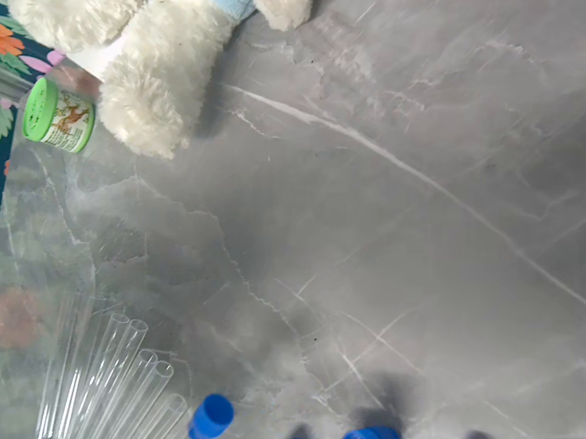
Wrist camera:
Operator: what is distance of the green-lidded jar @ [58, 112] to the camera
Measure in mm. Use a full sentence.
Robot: In this image, the depth of the green-lidded jar @ [58, 112] is roughly 445mm.
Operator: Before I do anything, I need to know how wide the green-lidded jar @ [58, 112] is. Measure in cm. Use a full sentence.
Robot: A grasp on the green-lidded jar @ [58, 112] requires a jaw opening of about 7.8cm.
